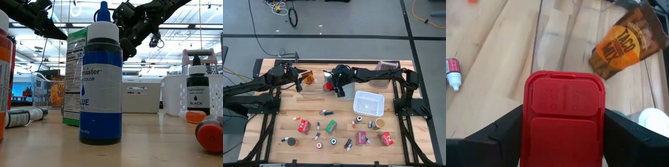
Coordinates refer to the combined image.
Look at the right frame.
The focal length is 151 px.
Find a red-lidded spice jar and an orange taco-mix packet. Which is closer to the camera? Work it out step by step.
Red-lidded spice jar: pixel (563, 121), depth ≈ 8.5 cm
Orange taco-mix packet: pixel (629, 41), depth ≈ 22.5 cm
Depths: 8.5 < 22.5
Closer: red-lidded spice jar
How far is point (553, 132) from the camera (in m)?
0.085
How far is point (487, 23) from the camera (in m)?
0.282
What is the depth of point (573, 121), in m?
0.086
